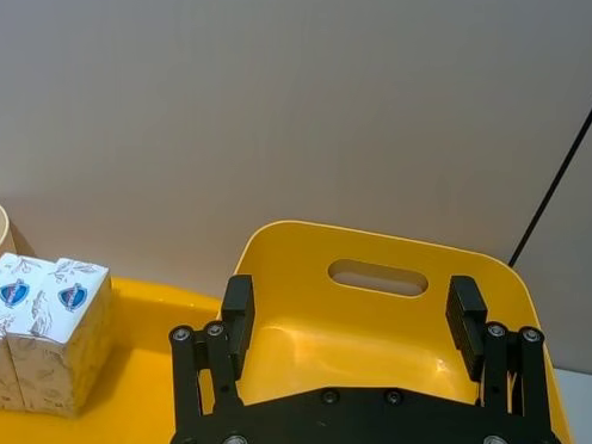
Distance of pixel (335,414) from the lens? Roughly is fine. 12 centimetres, roughly.
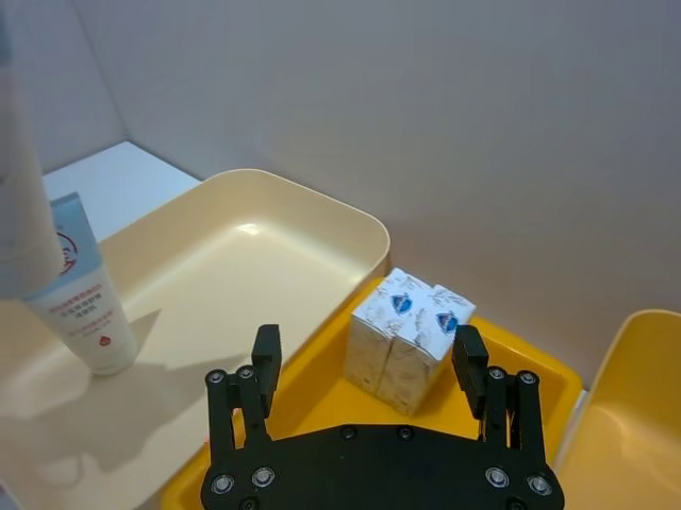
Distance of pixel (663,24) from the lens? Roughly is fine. 21 centimetres, roughly.
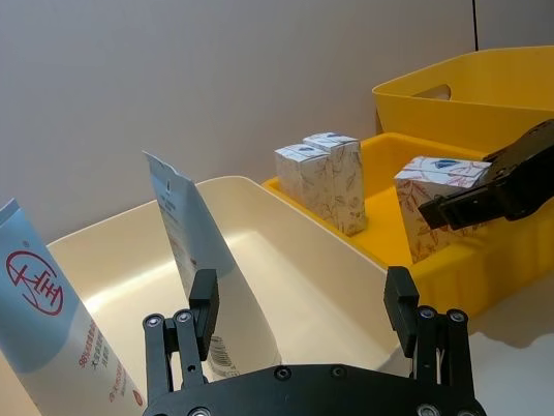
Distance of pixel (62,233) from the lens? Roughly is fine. 44 centimetres, roughly.
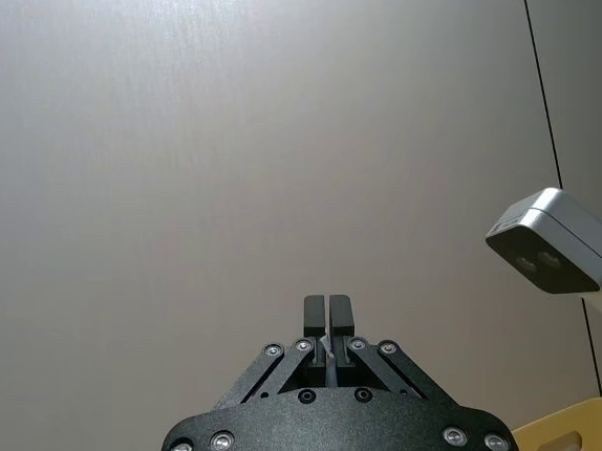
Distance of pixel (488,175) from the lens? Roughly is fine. 52 centimetres, roughly.
